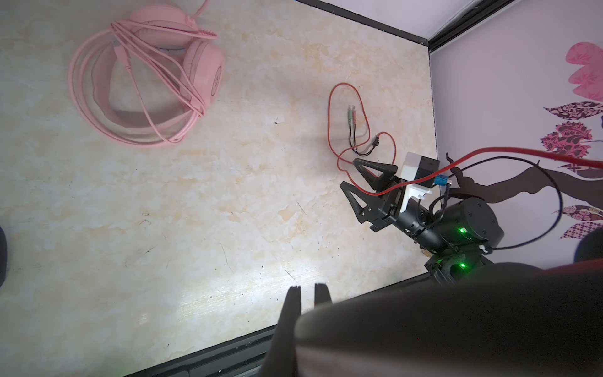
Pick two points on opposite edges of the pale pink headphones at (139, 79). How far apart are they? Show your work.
Physical span ≈ 24.1 cm
Edge pixels: (71, 96), (223, 59)
Span in pixels = sqrt((223 - 71)^2 + (96 - 59)^2) = 156 px
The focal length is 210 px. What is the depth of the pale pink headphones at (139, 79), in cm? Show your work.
Distance = focal length * physical span / span in pixels = 210 * 24.1 / 156 = 32.4 cm
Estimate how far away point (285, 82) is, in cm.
49.4
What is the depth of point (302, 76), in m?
0.516
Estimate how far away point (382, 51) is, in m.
0.637
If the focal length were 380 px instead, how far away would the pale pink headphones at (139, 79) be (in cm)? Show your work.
Distance = focal length * physical span / span in pixels = 380 * 24.1 / 156 = 58.7 cm
